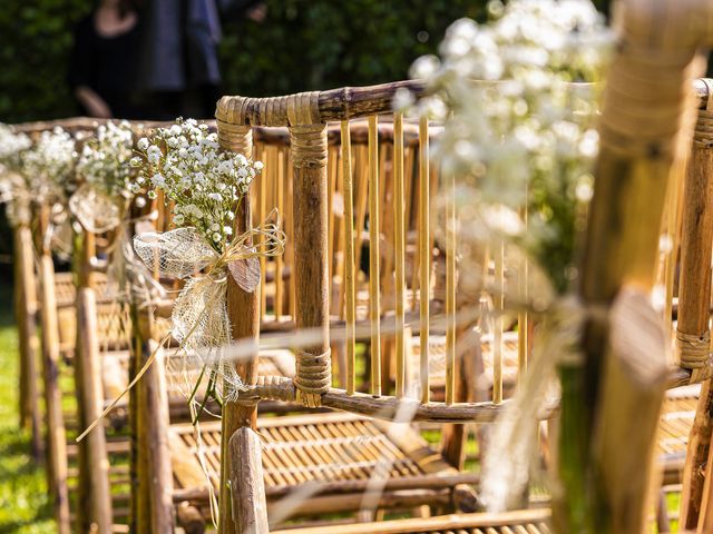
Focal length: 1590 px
1. Estimate the camera's range to the knotted twine at 204,295. [feet] Roughly is fine.
5 feet
2. Estimate the camera's range to the bamboo chair leg at 28,336. [feet] Roughly is fine.
9 feet
3. Estimate the camera's range to the vertical bamboo rod at 423,255. [feet] Roughly is fine.
5 feet
4. Estimate the camera's range to the surface at 204,307. [feet] Roughly is fine.
5 feet
